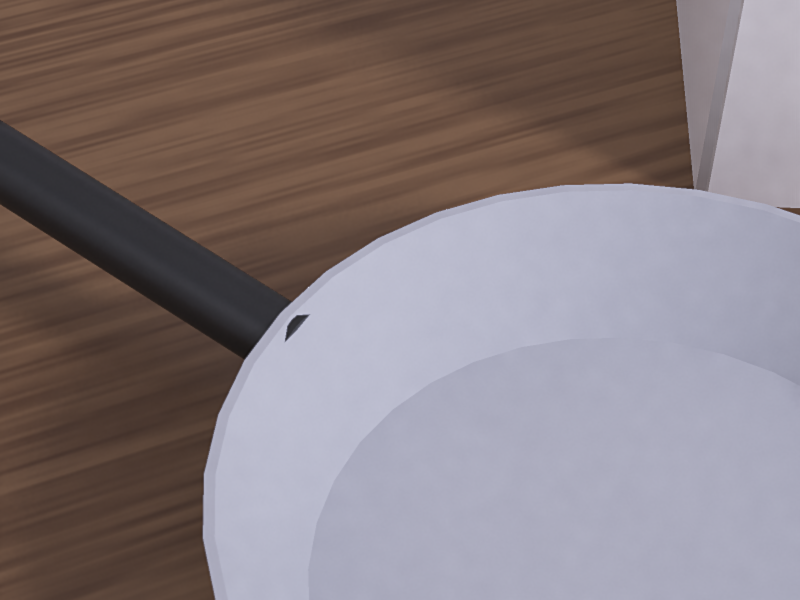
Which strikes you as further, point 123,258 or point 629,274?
point 629,274

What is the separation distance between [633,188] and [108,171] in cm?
18.5

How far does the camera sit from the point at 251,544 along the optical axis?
1.631ft

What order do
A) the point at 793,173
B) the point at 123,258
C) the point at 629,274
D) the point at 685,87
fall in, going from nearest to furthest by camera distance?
the point at 123,258 → the point at 629,274 → the point at 793,173 → the point at 685,87

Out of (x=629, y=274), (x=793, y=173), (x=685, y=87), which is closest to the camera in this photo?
(x=629, y=274)

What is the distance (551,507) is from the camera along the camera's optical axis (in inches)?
21.27

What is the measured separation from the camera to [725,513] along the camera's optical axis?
54.0cm

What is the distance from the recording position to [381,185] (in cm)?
64.0

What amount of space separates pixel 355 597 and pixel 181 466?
72mm

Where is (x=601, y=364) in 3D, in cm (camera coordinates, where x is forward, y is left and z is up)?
(57.9, -6.3, -2.0)

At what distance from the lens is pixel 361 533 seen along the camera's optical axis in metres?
0.532

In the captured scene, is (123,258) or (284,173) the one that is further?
(284,173)

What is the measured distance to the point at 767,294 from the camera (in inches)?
22.62

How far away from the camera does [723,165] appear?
0.624m

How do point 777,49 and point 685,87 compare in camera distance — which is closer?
point 777,49

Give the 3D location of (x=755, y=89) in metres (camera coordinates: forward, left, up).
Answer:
(0.601, -0.114, 0.068)

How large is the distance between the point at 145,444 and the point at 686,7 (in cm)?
26.8

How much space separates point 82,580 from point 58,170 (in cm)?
12.2

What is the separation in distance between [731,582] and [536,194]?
0.434 feet

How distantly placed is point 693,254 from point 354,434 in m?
0.120

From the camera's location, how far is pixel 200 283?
0.539 metres

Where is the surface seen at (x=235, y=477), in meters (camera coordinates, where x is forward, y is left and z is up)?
(0.502, 0.044, -0.048)

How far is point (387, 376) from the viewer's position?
56.2 cm
